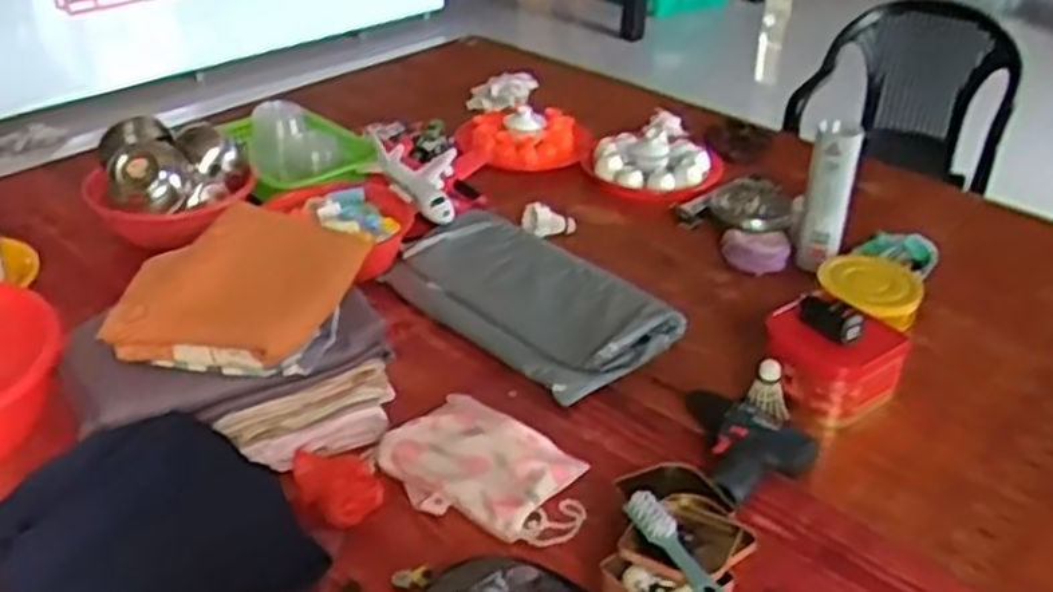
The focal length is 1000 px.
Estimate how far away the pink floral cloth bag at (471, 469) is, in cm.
115.8
